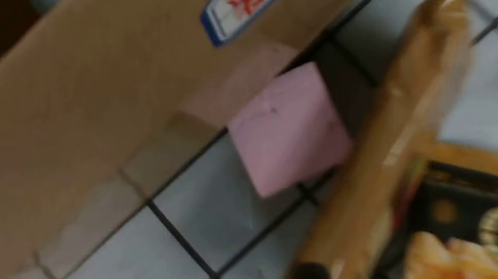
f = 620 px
Q: Which way should a virtual pan shift the view, right or left, so that the brown packet located at (349, 234) drifts toward the centre?
[a] right
[b] left
A: [a] right
Q: In a top-to-bottom list of what's in the photo, would the brown packet located at (349, 234) be placed ahead of the pink cube located at (288, 134)?
[a] no
[b] yes
A: [a] no
